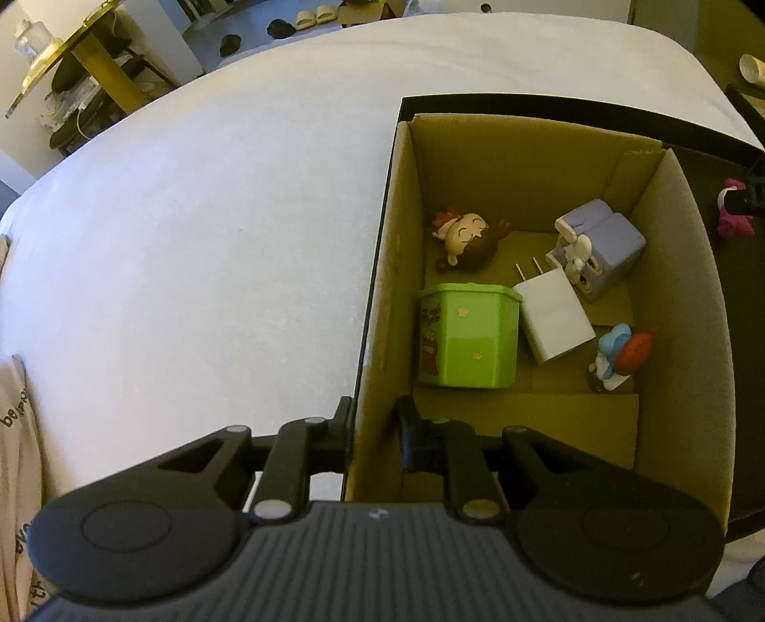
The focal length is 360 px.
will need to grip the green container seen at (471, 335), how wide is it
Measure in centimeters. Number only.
5.0
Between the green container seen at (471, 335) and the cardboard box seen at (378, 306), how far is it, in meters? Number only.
0.057
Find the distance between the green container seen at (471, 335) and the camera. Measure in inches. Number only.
6.3
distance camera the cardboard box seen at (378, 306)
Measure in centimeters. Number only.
12.4
